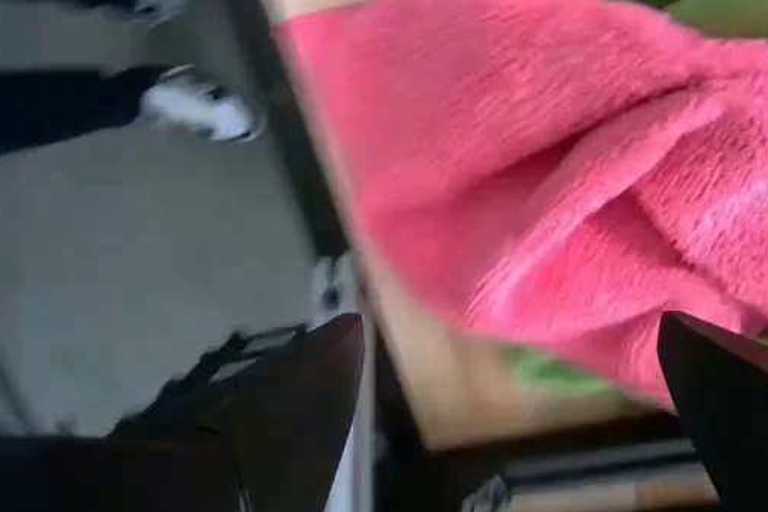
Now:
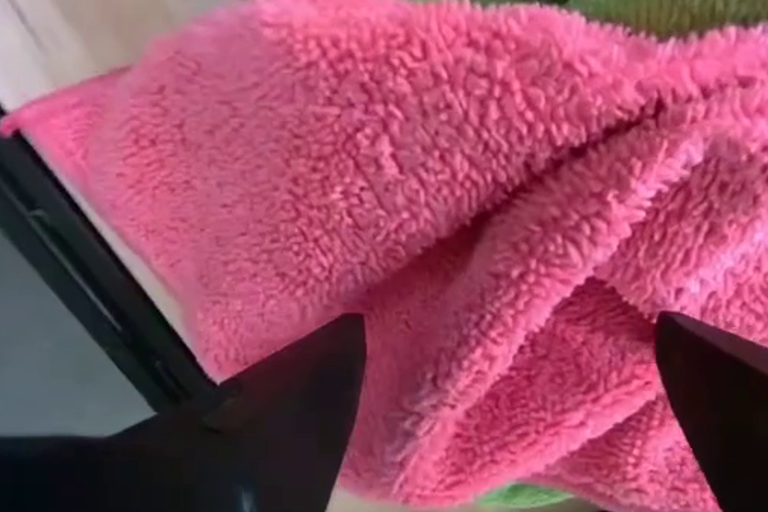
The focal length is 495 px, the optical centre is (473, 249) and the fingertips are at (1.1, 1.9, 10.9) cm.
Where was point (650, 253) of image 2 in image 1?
[679, 184]
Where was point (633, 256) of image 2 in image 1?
[667, 185]
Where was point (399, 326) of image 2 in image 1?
[500, 208]
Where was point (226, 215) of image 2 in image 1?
[405, 108]
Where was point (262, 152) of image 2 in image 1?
[442, 69]
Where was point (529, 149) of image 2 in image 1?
[613, 92]
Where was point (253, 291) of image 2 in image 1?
[410, 162]
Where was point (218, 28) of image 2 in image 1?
out of view
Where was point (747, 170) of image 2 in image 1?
[749, 130]
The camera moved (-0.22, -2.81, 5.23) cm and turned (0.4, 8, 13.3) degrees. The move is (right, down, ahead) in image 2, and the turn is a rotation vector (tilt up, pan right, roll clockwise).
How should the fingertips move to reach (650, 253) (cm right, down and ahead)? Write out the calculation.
In image 1: (679, 184)
Lens distortion: small
Without the rotation = (679, 184) rotated by (-0.4, -8, -13.3) degrees = (584, 154)
Parallax in y = 154 - 253 = -99 px
Pixels from centre = 154 - 249 = -95 px
Depth = (focal length × move down - pixels from centre × move ahead) / parallax = (495 × (-2.81) - (-95) × 5.23) / (-99) = (-1390.95 - (-496.85)) / (-99) = -894.1 / (-99) = 9.0 cm
Right of the camera = (x - centre x) × depth / focal length = (650 - 473) × 9.0 / 495 = 3.2 cm
Down from the camera = (y - centre y) × depth / focal length = (253 - 249) × 9.0 / 495 = 0.1 cm
Offset = (right, down, depth) - fingertips = (3.2, 0.1, 9.0) - (1.1, 1.9, 10.9) = (2.1, -1.8, -1.9) cm
Between the fingers? no
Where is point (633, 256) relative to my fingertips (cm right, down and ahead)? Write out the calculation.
In image 1: (667, 185)
Lens distortion: small
Without the rotation = (667, 185) rotated by (-0.4, -8, -13.3) degrees = (573, 158)
Parallax in y = 158 - 256 = -98 px
Pixels from centre = 158 - 249 = -91 px
Depth = (focal length × move down - pixels from centre × move ahead) / parallax = (495 × (-2.81) - (-91) × 5.23) / (-98) = (-1390.95 - (-475.93)) / (-98) = -915.02 / (-98) = 9.3 cm
Right of the camera = (x - centre x) × depth / focal length = (633 - 473) × 9.3 / 495 = 3.0 cm
Down from the camera = (y - centre y) × depth / focal length = (256 - 249) × 9.3 / 495 = 0.1 cm
Offset = (right, down, depth) - fingertips = (3.0, 0.1, 9.3) - (1.1, 1.9, 10.9) = (1.9, -1.8, -1.6) cm
Between the fingers? no
